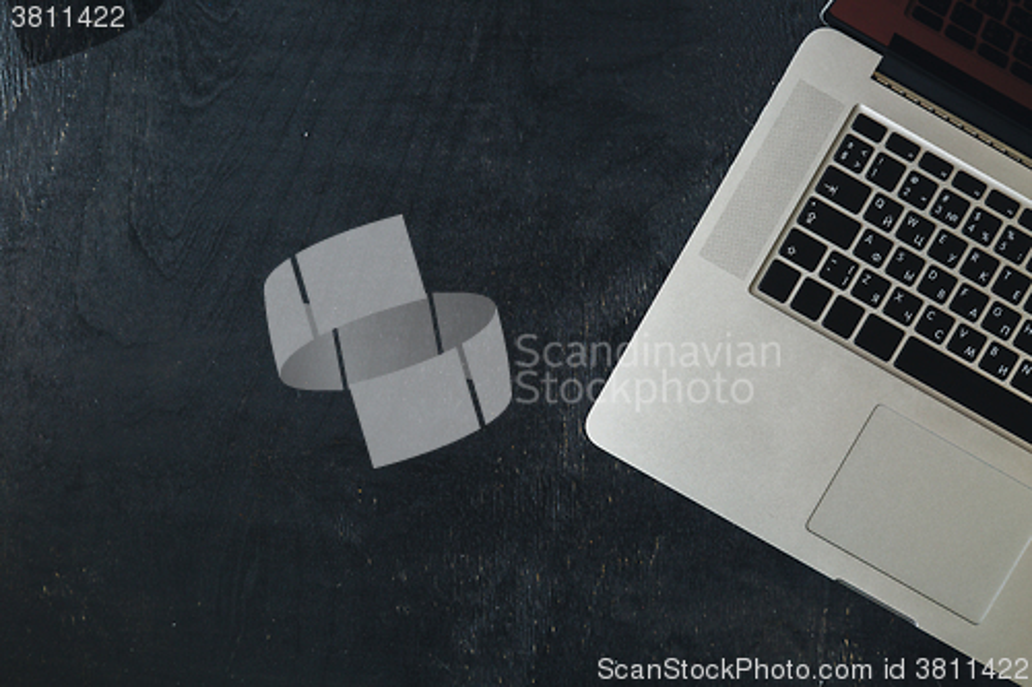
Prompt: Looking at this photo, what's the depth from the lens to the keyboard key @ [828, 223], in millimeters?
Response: The camera is 523 millimeters from the keyboard key @ [828, 223].

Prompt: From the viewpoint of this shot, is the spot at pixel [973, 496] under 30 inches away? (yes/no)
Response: yes

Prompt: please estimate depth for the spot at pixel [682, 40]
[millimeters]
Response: I'd estimate 566 millimeters.

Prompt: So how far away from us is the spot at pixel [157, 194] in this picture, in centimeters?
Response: Approximately 57.2 centimeters.

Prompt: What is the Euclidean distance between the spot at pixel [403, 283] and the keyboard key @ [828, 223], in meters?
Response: My estimate is 0.218 meters.

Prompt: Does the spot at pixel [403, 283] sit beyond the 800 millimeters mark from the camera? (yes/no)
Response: no

